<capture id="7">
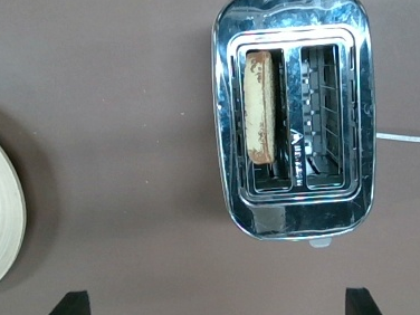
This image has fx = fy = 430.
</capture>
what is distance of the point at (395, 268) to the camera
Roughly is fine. Close to 0.62 m.
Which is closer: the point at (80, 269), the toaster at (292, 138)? Closer: the toaster at (292, 138)
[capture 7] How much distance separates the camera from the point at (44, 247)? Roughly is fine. Somewhere near 0.66 m.
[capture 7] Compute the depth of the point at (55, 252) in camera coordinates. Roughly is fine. I'd estimate 0.66 m.
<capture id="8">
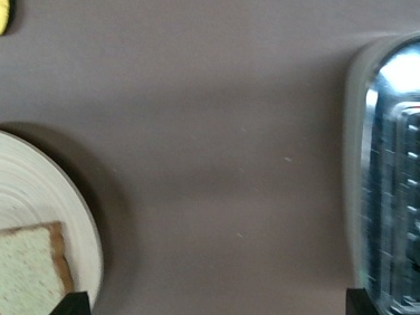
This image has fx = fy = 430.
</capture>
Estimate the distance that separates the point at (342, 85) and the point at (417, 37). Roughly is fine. I'd say 0.18 m.
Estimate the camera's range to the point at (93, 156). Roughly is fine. Roughly 0.54 m from the viewpoint.
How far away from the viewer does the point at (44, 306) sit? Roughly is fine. Close to 0.55 m.
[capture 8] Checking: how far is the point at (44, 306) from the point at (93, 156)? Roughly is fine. Looks like 0.19 m.
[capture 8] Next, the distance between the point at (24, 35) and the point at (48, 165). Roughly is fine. Best guess: 0.16 m.
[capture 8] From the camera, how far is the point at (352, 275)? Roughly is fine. 0.50 m from the camera.
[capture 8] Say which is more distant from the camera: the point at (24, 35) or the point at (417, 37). The point at (24, 35) is further.
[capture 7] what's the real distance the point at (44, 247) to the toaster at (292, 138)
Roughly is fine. I get 0.43 m.
